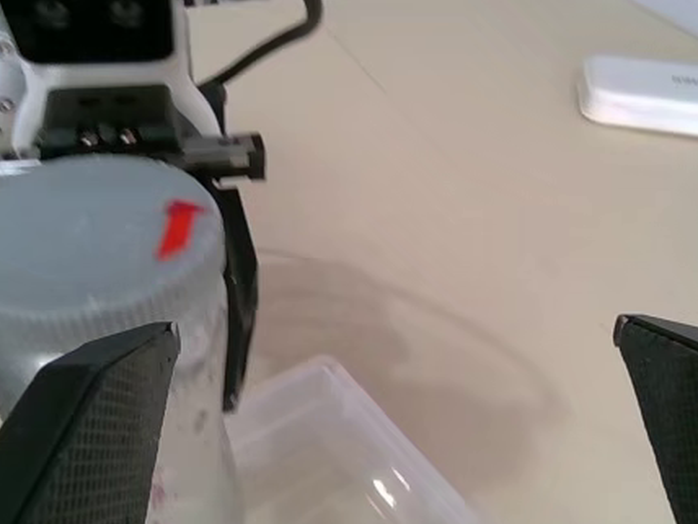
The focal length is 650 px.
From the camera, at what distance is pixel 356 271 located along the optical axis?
39.3 cm

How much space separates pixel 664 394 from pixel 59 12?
6.47 inches

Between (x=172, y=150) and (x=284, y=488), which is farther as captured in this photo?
(x=284, y=488)

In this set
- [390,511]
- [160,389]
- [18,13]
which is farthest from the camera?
[390,511]

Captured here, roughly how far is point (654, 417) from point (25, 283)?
10.7cm

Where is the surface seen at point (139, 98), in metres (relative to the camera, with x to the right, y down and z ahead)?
(-0.061, -0.047, 0.188)

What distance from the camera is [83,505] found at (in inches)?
2.64

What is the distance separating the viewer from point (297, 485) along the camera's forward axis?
282 millimetres

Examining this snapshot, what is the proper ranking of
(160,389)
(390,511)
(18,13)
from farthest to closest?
1. (390,511)
2. (18,13)
3. (160,389)

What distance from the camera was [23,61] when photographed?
185 mm

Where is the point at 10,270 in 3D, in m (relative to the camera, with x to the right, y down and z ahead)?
(-0.062, 0.002, 0.117)

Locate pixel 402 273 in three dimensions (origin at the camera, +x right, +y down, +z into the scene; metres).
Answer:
(0.033, 0.007, 0.395)

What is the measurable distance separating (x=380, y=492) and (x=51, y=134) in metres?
0.196

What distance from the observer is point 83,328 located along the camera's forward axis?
112mm

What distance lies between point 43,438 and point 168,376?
0.114ft

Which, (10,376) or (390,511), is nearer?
(10,376)

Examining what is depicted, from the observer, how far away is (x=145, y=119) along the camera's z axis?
0.184m

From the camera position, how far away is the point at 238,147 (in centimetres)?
19.0

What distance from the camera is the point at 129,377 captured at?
0.082 meters

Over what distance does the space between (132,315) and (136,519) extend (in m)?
0.042

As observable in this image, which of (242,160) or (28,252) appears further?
(242,160)

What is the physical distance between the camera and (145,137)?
0.181 metres

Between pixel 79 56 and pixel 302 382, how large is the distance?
0.186 meters
